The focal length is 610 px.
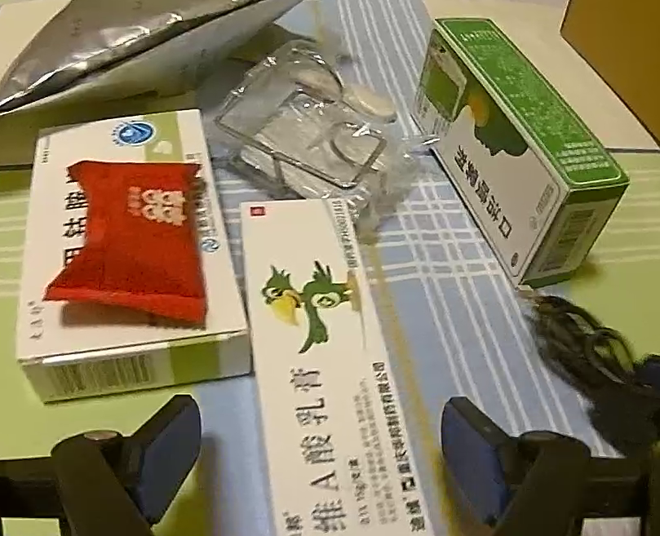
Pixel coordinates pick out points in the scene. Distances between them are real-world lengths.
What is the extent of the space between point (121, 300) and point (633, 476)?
0.452 feet

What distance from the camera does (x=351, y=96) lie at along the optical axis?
289mm

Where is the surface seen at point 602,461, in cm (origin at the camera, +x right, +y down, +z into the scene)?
(4.6, 3.3, 9.2)

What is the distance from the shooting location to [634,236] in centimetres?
25.9

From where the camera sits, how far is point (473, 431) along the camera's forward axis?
12.5 cm

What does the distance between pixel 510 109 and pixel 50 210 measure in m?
0.17

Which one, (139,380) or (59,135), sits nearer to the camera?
(139,380)

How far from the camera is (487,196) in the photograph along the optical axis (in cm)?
23.7

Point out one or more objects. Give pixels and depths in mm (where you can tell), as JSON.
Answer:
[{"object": "white medicine box", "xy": [152, 340], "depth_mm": 170}, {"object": "red sachet", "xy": [135, 246], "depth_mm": 173}, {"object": "crumpled clear plastic pack", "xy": [327, 140]}, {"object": "silver foil pouch", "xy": [148, 42], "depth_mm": 237}]

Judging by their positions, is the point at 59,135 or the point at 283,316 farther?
the point at 59,135

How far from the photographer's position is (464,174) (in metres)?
0.25

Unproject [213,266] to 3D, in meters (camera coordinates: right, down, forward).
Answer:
(-0.037, -0.001, 0.192)

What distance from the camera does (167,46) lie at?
0.796 ft

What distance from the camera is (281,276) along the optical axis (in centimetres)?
19.0

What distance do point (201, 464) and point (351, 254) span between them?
0.08 metres

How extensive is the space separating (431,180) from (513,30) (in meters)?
0.18

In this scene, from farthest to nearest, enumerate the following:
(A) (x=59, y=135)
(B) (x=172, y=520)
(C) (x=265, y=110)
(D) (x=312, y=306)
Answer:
(C) (x=265, y=110)
(A) (x=59, y=135)
(D) (x=312, y=306)
(B) (x=172, y=520)

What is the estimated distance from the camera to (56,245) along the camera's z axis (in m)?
0.19
